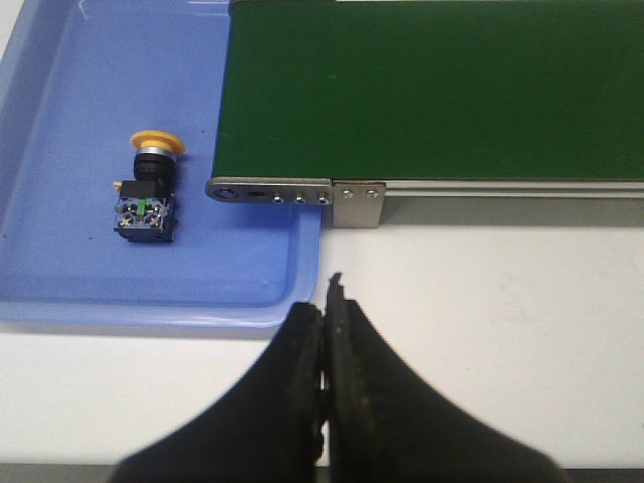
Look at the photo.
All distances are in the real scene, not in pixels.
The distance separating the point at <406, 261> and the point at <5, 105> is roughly 13.1 in.
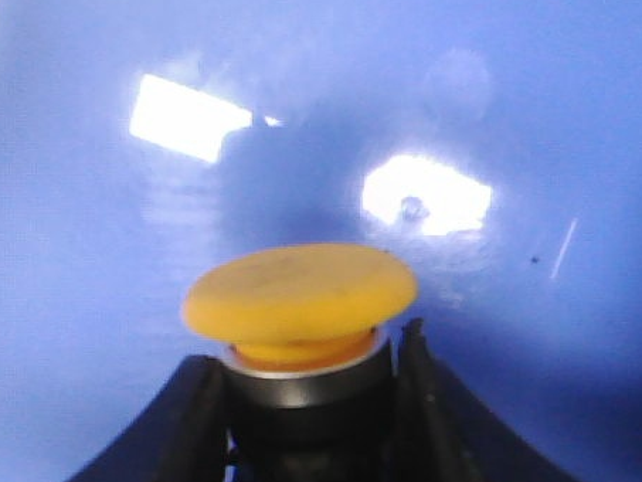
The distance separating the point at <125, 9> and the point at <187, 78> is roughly 0.8 in.
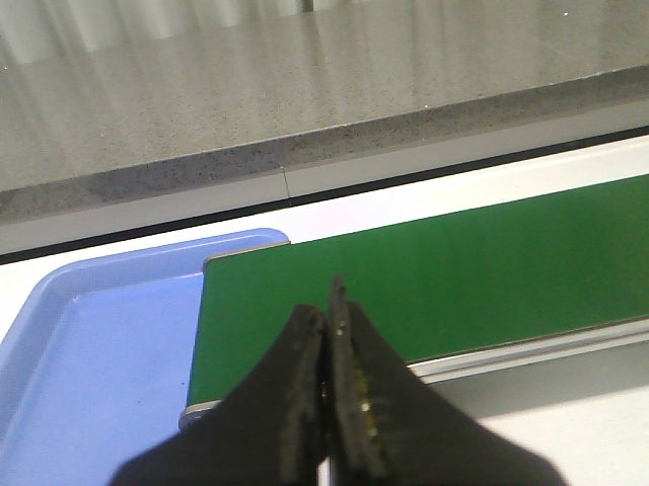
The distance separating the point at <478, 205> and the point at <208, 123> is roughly 13.8 in.
